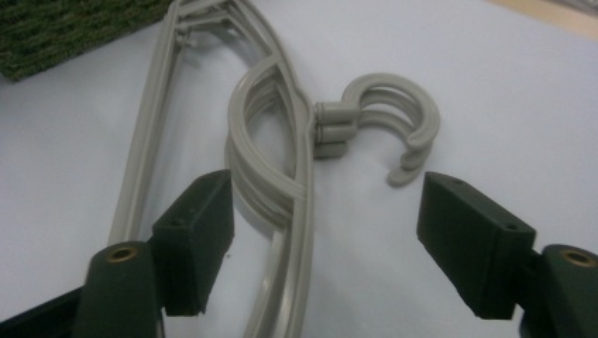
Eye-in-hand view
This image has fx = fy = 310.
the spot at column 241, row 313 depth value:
156 mm
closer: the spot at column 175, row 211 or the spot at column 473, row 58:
The spot at column 175, row 211
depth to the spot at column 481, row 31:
296 mm
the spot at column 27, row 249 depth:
178 mm
